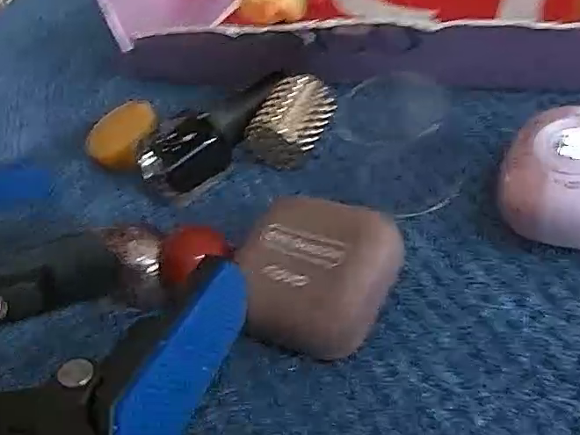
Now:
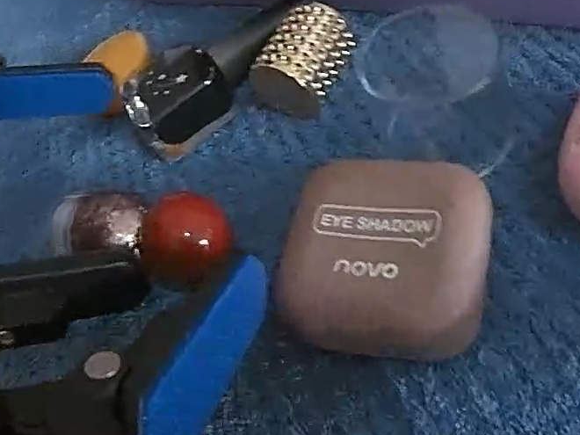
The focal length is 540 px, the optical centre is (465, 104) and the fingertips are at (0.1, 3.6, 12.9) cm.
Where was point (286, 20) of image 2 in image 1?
[274, 90]
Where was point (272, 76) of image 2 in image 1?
[264, 136]
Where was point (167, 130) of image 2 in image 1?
[177, 180]
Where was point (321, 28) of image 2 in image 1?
[305, 96]
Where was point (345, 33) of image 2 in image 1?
[326, 99]
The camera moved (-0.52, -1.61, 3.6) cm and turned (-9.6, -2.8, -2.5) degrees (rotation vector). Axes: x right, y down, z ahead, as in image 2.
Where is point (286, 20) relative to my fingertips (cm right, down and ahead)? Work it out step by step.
Match in image 1: (274, 90)
Lens distortion: too large to triangulate
Depth by eye ≈ 17.2 cm
Right of the camera ≈ -6.0 cm
Down from the camera ≈ -2.8 cm
Offset = (right, down, depth) − fingertips = (-6.0, -2.8, 17.2) − (0.1, 3.6, 12.9) = (-6.1, -6.4, 4.3) cm
Would closing now pinch that exact spot? no
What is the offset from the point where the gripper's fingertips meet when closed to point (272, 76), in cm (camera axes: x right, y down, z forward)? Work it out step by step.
Match in image 1: (264, 136)
Lens distortion: small
Corrected for the turn = (264, 136) rotated by (9.6, 2.8, 2.5) degrees = (293, 37)
Parallax in y = 37 − 76 = -39 px
Pixels from centre = 37 − 104 = -67 px
Depth = (focal length × move down − pixels from centre × move ahead) / parallax = (540 × (-1.61) − (-67) × 3.6) / (-39) = (-869.4 − (-241.2)) / (-39) = -628.2 / (-39) = 16.1 cm
Right of the camera ≈ -6.0 cm
Down from the camera ≈ -0.8 cm
Offset = (right, down, depth) − fingertips = (-6.0, -0.8, 16.1) − (0.1, 3.6, 12.9) = (-6.1, -4.4, 3.2) cm
Would closing now pinch that exact spot? no
